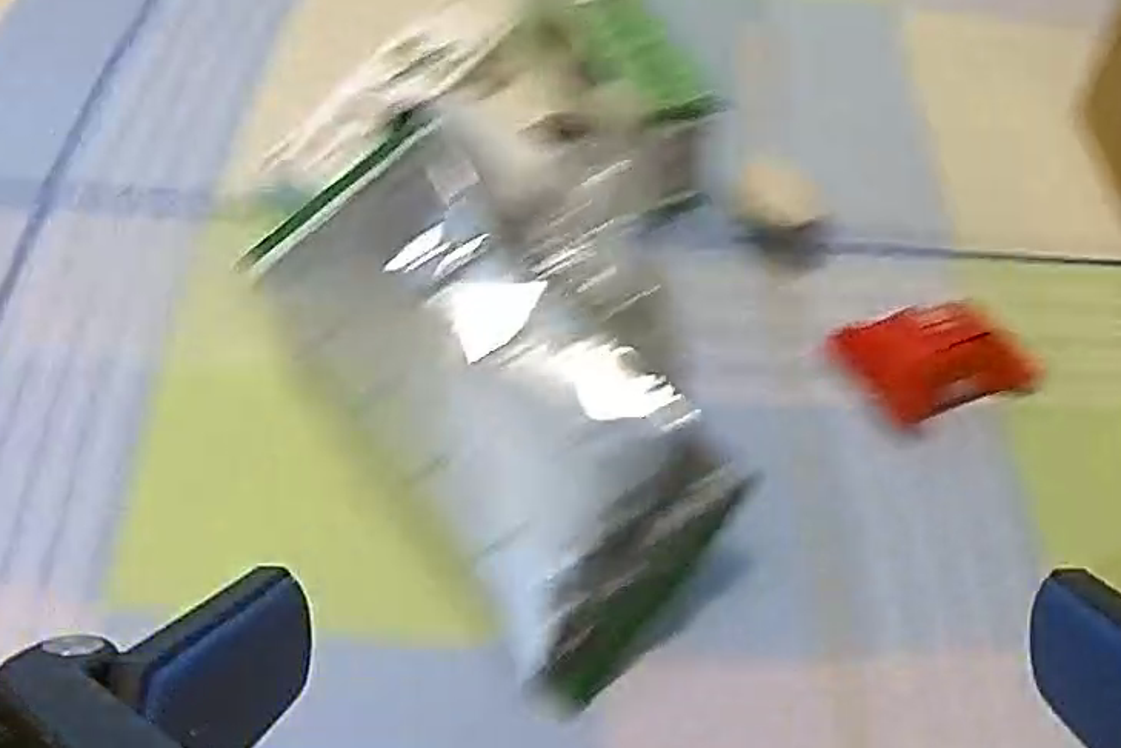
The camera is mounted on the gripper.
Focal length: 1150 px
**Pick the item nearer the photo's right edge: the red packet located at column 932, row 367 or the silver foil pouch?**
the red packet

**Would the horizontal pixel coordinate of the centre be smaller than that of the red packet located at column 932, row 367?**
yes

